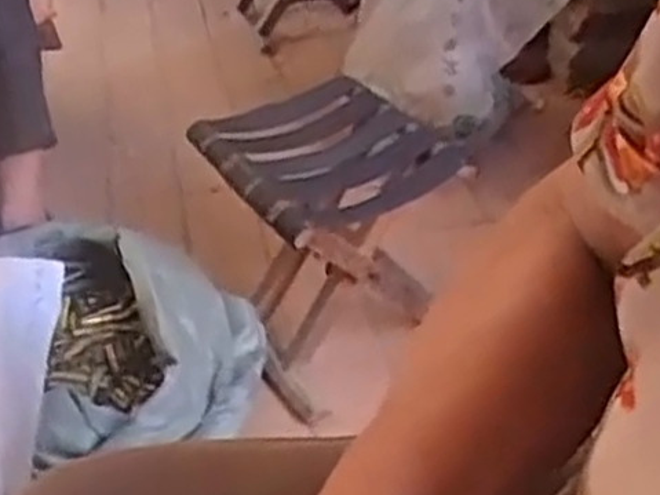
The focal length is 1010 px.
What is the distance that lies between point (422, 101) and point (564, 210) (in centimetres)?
120.2

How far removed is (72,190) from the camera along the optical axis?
1636 millimetres

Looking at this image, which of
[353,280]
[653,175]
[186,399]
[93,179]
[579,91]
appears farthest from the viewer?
[579,91]

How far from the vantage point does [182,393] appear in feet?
3.704

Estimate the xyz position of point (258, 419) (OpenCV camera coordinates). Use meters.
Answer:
(-0.088, 0.211, 1.243)

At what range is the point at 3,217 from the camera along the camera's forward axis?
60.78 inches

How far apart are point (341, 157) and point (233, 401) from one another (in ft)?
1.063

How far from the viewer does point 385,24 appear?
1536 mm

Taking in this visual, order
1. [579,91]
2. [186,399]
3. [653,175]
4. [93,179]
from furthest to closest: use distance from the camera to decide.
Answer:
[579,91] > [93,179] > [186,399] > [653,175]

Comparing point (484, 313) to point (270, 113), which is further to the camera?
point (270, 113)

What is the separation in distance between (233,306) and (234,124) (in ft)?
0.759

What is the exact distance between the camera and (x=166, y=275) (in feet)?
3.938

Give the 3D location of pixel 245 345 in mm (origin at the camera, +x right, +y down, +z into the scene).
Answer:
(-106, 123, 1281)

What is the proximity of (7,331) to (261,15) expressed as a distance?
1.706 metres

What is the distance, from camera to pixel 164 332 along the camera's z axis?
1.143 meters

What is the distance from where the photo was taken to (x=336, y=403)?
1263 millimetres

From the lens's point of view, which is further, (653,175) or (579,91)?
(579,91)

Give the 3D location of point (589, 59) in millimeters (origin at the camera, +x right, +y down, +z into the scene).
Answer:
(460, -333, 1787)

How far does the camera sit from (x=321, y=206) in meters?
1.199

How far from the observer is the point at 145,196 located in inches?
68.53

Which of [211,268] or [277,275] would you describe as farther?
[211,268]

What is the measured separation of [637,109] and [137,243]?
0.945 m

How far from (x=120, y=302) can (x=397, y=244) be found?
493mm
